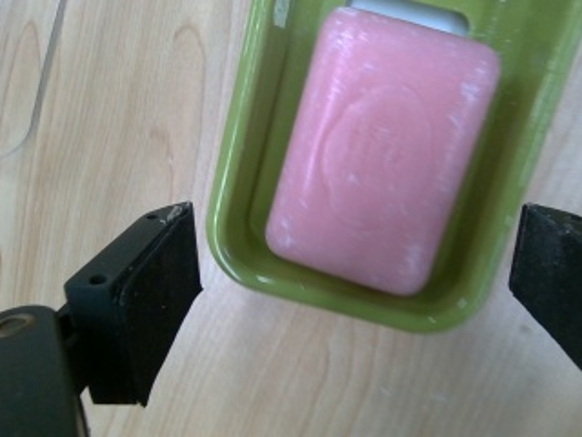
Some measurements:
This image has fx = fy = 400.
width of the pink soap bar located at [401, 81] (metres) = 0.05
